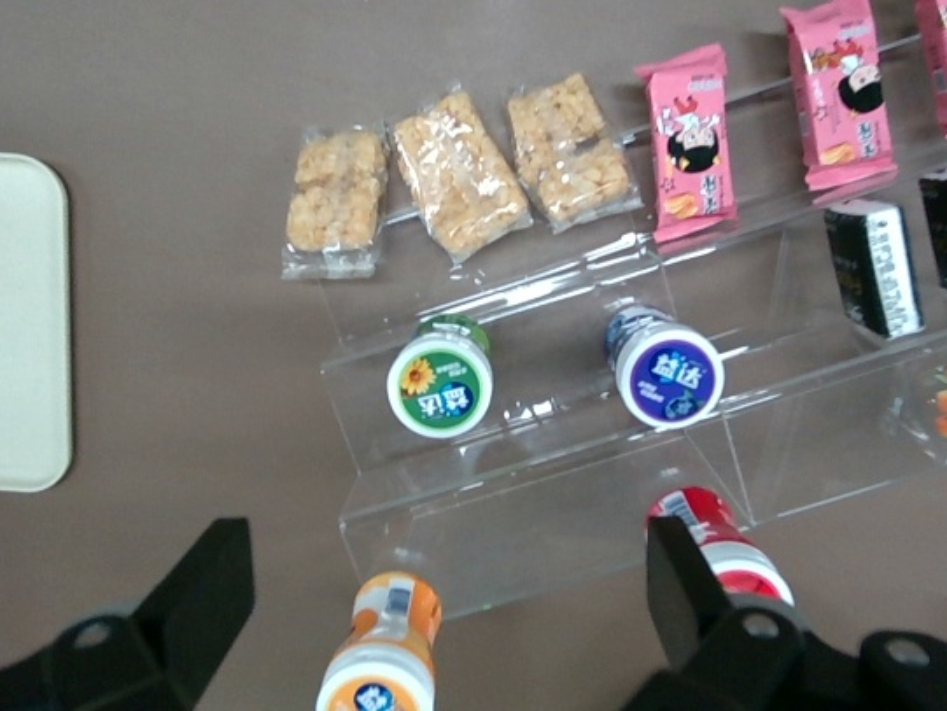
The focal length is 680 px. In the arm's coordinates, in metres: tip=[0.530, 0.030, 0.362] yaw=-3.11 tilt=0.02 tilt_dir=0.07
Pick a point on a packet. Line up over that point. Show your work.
Packet: at (683, 84)
Going straight down, the gripper lands at: (499, 299)
Error right in the image ≈ 0.123 m
Error up in the image ≈ 0.146 m
Image right, in the arm's axes = (cos(yaw), sin(yaw)) = (cos(-3.11), sin(-3.11)) = (-1.000, -0.032)
Image up, in the arm's axes = (-sin(yaw), cos(yaw)) = (0.032, -1.000)
Move = error right * image right + error up * image up = 0.123 * (-1.000, -0.032) + 0.146 * (0.032, -1.000) = (-0.118, -0.150) m
Target = tip + move = (0.530, 0.030) + (-0.118, -0.150) = (0.412, -0.120) m
Length of the move = sqrt((-0.118)^2 + (-0.150)^2) = 0.191 m
Lined up before moving (within 0.02 m)? 0.191 >= 0.02, so no
